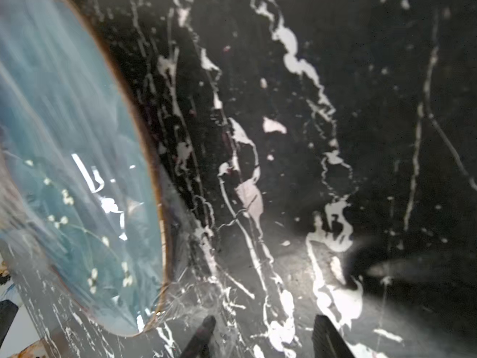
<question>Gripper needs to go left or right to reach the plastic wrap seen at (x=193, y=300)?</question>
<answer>left</answer>
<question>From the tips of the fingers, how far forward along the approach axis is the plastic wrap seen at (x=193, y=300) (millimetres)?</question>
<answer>55 mm</answer>
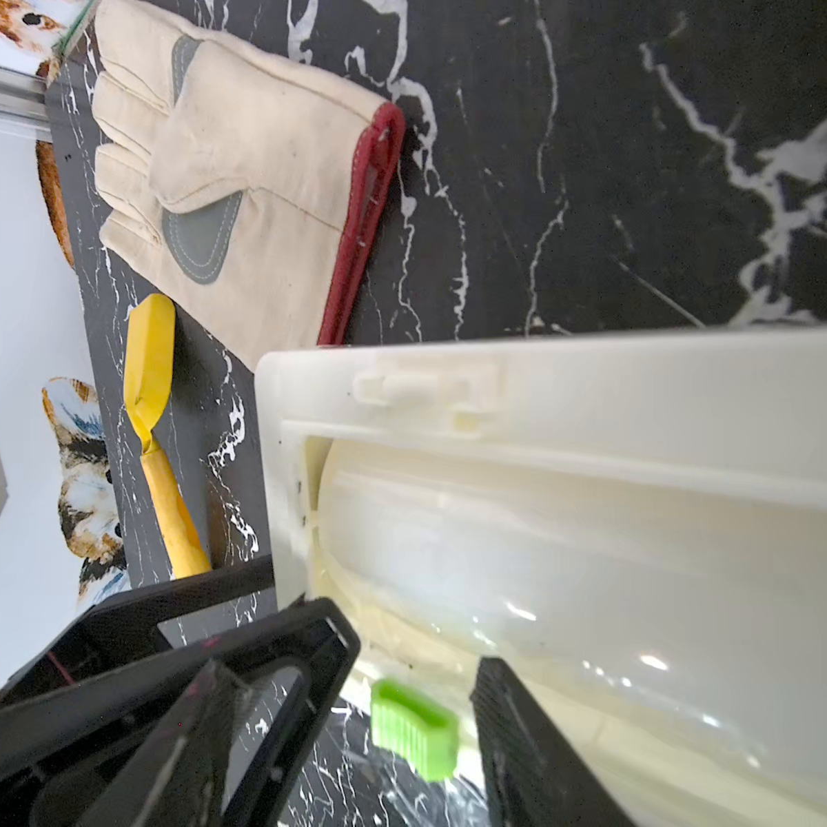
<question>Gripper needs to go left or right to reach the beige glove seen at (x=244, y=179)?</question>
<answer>left</answer>
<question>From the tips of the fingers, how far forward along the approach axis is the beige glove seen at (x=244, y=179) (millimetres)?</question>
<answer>185 mm</answer>
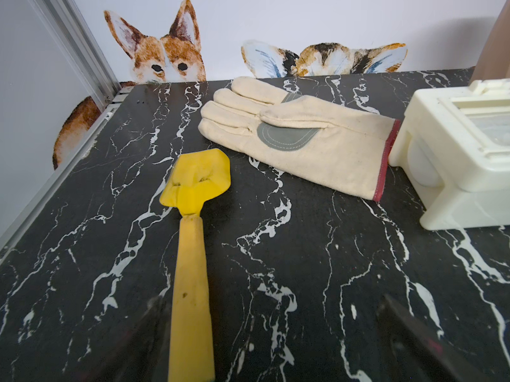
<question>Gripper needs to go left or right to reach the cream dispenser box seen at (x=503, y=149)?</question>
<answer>right</answer>
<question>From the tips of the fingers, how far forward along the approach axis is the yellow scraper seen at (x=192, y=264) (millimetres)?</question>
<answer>46 mm</answer>
